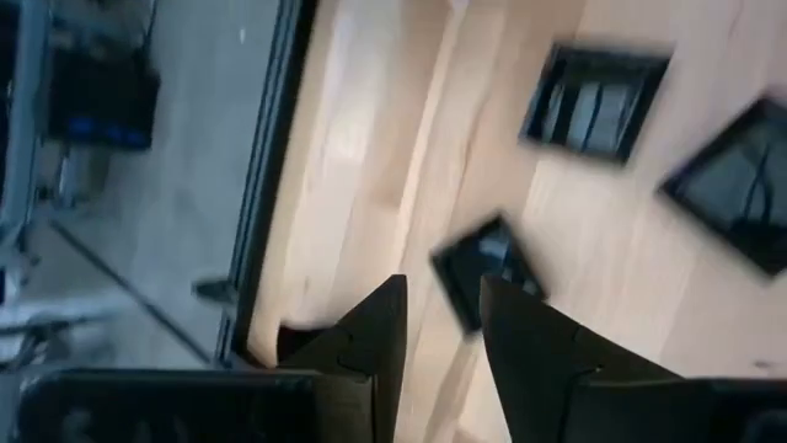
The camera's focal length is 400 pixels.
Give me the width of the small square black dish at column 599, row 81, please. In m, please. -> 0.063 m
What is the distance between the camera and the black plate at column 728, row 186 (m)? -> 0.197 m
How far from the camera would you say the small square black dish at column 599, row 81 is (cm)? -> 23.0 cm
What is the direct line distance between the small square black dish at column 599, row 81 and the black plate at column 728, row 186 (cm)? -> 8.7 cm
